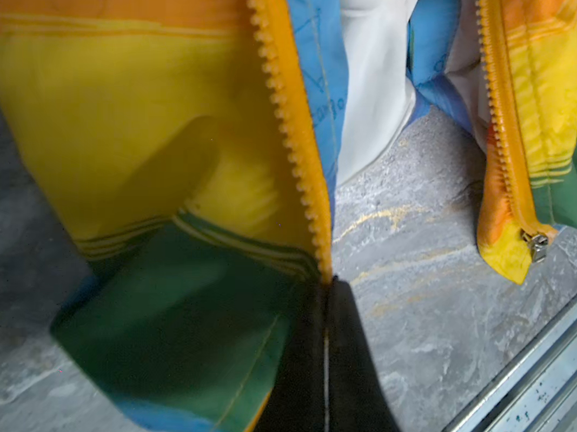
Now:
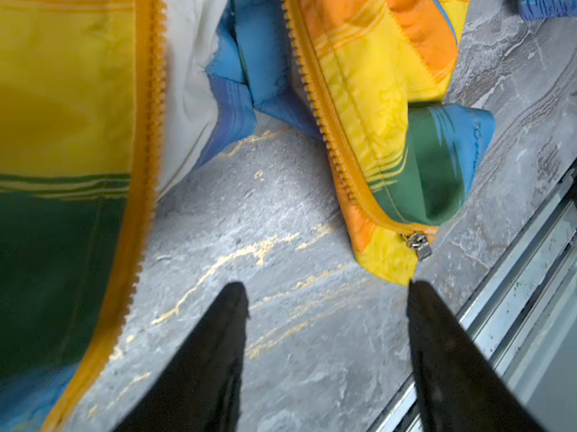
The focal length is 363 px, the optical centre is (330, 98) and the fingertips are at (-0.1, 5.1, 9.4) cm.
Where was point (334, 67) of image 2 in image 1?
[524, 59]
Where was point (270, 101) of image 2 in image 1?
[426, 84]
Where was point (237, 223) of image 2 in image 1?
[379, 186]
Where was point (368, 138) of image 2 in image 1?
[543, 133]
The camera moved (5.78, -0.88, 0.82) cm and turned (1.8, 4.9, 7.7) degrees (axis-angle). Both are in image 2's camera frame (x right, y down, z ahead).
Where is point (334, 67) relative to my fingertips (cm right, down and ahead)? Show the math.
Match in image 1: (524, 59)
Lens distortion: small
Without the rotation = (524, 59) rotated by (-1.8, -4.9, -7.7) degrees = (479, 49)
Disparity in x = 479 - 334 = 145 px
Pixels from centre = 479 - 330 = 149 px
Depth = (focal length * move right - pixels from centre * move ahead) / disparity = (363 * 5.78 - 149 * 0.82) / 145 = (2098.14 - 122.18) / 145 = 1975.96 / 145 = 13.6 cm
Right of the camera = (x - centre x) * depth / focal length = (334 - 330) * 13.6 / 363 = 0.1 cm
Down from the camera = (y - centre y) * depth / focal length = (67 - 98) * 13.6 / 363 = -1.2 cm
Offset = (right, down, depth) - fingertips = (0.1, -1.2, 13.6) - (-0.1, 5.1, 9.4) = (0.2, -6.3, 4.2) cm
Between the fingers? no
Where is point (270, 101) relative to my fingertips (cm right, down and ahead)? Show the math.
Match in image 1: (426, 84)
Lens distortion: small
Without the rotation = (426, 84) rotated by (-1.8, -4.9, -7.7) degrees = (392, 85)
Disparity in x = 392 - 270 = 122 px
Pixels from centre = 392 - 330 = 62 px
Depth = (focal length * move right - pixels from centre * move ahead) / disparity = (363 * 5.78 - 62 * 0.82) / 122 = (2098.14 - 50.84) / 122 = 2047.3 / 122 = 16.8 cm
Right of the camera = (x - centre x) * depth / focal length = (270 - 330) * 16.8 / 363 = -2.8 cm
Down from the camera = (y - centre y) * depth / focal length = (101 - 98) * 16.8 / 363 = 0.1 cm
Offset = (right, down, depth) - fingertips = (-2.8, 0.1, 16.8) - (-0.1, 5.1, 9.4) = (-2.7, -5.0, 7.4) cm
Between the fingers? no
